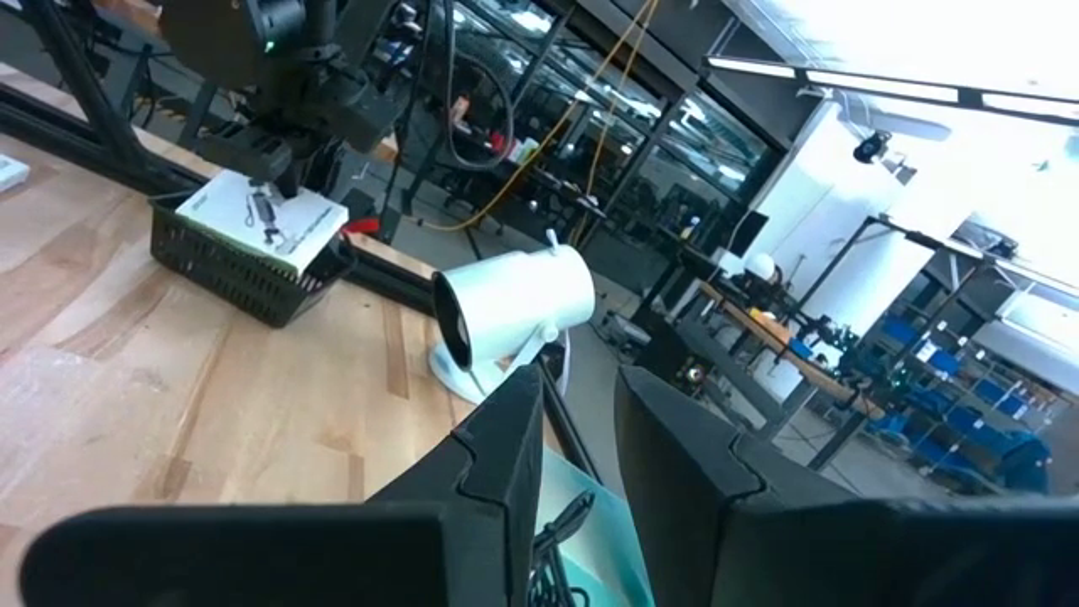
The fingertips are 237 millimeters off the tabletop.
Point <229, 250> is 46 millimeters above the tabletop.
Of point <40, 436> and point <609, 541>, point <609, 541> is higher.
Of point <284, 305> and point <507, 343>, point <284, 305> is lower.
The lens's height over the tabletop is 277 millimeters.
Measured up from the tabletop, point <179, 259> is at 15 millimeters.
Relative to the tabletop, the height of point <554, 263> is 158 millimeters.
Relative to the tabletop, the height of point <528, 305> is 116 millimeters.
